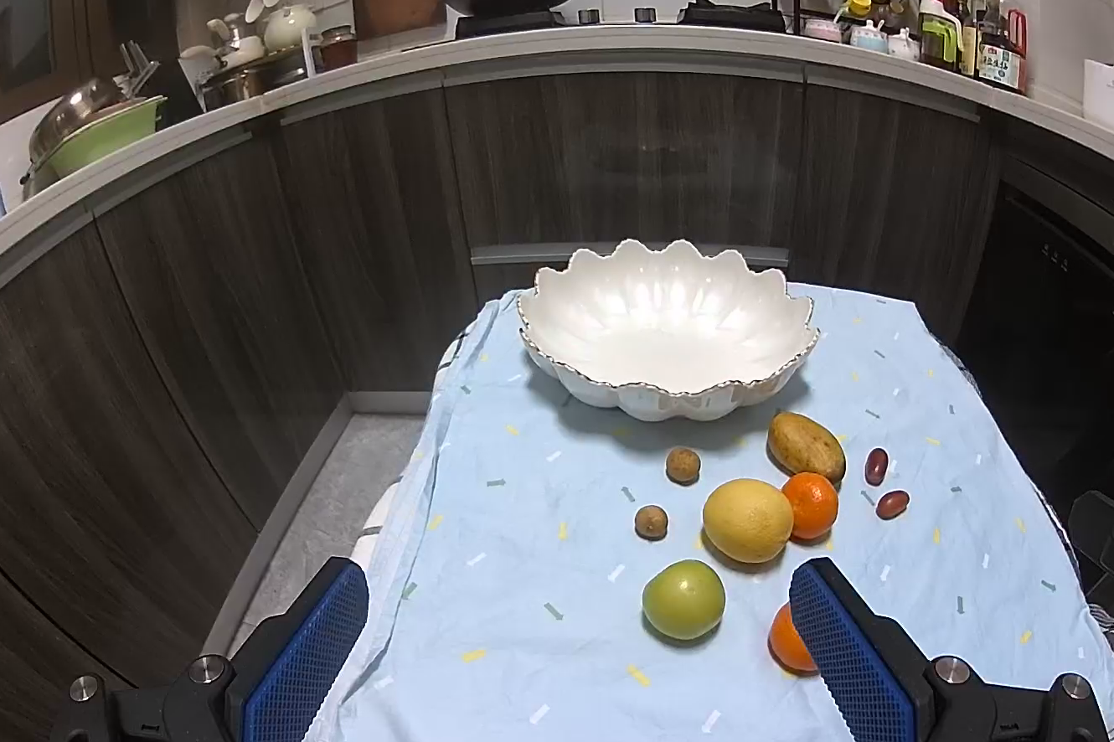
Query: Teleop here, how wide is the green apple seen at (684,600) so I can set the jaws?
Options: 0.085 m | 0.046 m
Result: 0.046 m
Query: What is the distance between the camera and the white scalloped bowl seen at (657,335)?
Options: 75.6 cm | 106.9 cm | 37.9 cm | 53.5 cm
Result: 53.5 cm
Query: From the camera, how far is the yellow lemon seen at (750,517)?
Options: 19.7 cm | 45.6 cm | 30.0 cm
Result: 30.0 cm
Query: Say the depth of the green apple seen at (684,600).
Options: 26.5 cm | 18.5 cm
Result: 26.5 cm
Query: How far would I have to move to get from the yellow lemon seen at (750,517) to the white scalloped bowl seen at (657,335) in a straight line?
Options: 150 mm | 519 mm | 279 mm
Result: 279 mm
